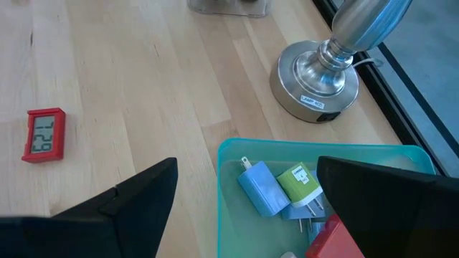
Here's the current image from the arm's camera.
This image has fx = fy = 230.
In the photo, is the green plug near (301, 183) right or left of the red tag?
right
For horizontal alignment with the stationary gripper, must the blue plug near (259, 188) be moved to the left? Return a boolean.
true
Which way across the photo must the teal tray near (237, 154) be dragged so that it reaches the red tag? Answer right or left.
left
